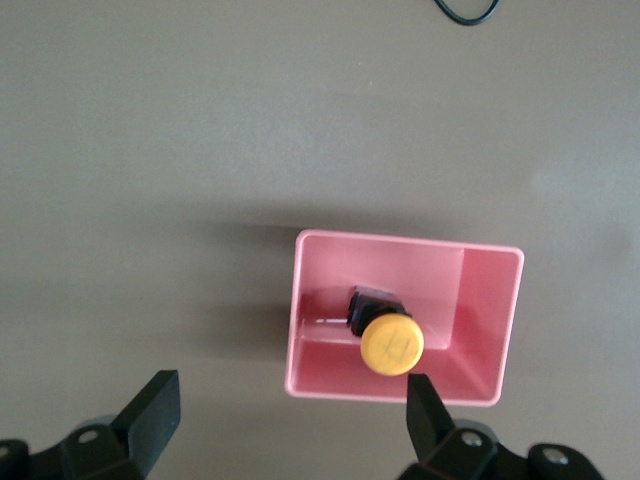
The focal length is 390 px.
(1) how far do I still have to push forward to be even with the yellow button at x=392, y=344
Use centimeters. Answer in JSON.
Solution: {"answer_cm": 7.1}
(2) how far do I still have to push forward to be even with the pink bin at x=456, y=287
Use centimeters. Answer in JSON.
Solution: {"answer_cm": 15.4}
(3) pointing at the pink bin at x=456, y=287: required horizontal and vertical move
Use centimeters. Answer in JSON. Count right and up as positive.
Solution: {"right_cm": 12.2, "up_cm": 0.4}
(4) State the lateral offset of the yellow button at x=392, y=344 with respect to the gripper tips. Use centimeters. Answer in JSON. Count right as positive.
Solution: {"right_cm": 5.4}
